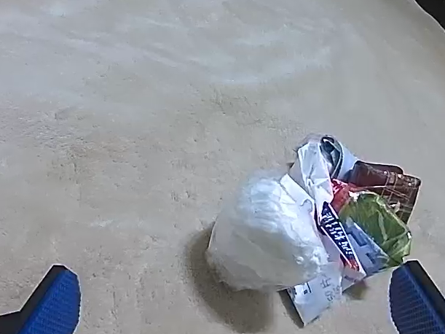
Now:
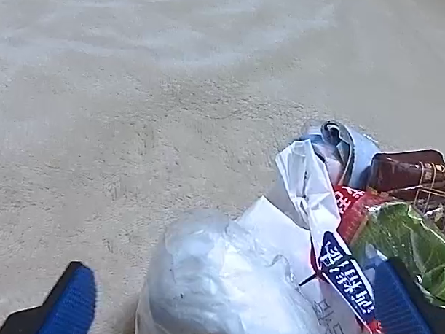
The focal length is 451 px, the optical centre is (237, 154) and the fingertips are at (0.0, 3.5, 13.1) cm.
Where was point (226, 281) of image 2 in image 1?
[283, 205]
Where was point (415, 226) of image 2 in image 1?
[381, 210]
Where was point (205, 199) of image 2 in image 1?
[237, 176]
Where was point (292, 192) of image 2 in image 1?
[304, 174]
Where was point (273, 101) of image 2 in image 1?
[284, 118]
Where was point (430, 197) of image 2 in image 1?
[391, 195]
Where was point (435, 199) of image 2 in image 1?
[395, 197]
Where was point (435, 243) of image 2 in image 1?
[394, 223]
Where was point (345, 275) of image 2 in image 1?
[335, 230]
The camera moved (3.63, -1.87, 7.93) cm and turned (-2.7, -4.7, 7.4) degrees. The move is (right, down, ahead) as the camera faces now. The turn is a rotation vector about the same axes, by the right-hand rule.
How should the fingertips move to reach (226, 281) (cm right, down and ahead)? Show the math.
Match in image 1: (283, 205)
Lens distortion: small
Corrected for the turn = (283, 205) rotated by (2.7, 4.7, -7.4) degrees = (325, 175)
Shift in y = 175 − 281 = -106 px
Pixels from centre = 175 − 154 = 21 px
Depth = (focal length × move down − pixels from centre × move ahead) / shift = (451 × (-1.87) − 21 × 7.93) / (-106) = (-843.37 − 166.53) / (-106) = -1009.9 / (-106) = 9.5 cm
Right of the camera = (x − centre x) × depth / focal length = (226 − 237) × 9.5 / 451 = -0.2 cm
Down from the camera = (y − centre y) × depth / focal length = (281 − 154) × 9.5 / 451 = 2.7 cm
Offset = (right, down, depth) − fingertips = (-0.2, 2.7, 9.5) − (0.0, 3.5, 13.1) = (-0.2, -0.8, -3.6) cm
Would the fingertips close on that exact spot? maybe
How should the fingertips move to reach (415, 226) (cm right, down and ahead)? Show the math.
Match in image 1: (381, 210)
Lens distortion: significant, but it mostly cancels in the depth
Corrected for the turn = (381, 210) rotated by (2.7, 4.7, -7.4) degrees = (427, 168)
Shift in y = 168 − 226 = -58 px
Pixels from centre = 168 − 154 = 14 px
Depth = (focal length × move down − pixels from centre × move ahead) / shift = (451 × (-1.87) − 14 × 7.93) / (-58) = (-843.37 − 111.02) / (-58) = -954.39 / (-58) = 16.5 cm
Right of the camera ≈ 6.9 cm
Down from the camera ≈ 2.8 cm
Offset = (right, down, depth) − fingertips = (6.9, 2.8, 16.5) − (0.0, 3.5, 13.1) = (6.9, -0.7, 3.4) cm
Would the fingertips close on that exact spot? no
